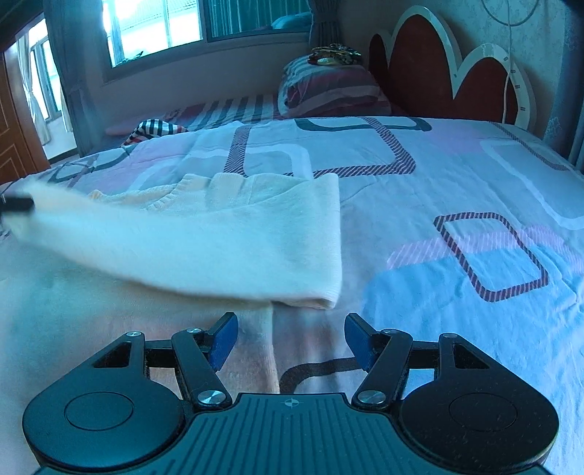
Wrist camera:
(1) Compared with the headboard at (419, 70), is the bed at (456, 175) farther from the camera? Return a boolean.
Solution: False
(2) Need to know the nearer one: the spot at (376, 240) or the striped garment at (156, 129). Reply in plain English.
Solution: Depth-wise, of the spot at (376, 240) and the striped garment at (156, 129), the nearer is the spot at (376, 240).
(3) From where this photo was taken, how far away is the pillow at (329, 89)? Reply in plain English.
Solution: The pillow at (329, 89) is at a depth of 110.5 cm.
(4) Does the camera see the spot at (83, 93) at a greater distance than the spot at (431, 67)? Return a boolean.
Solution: True
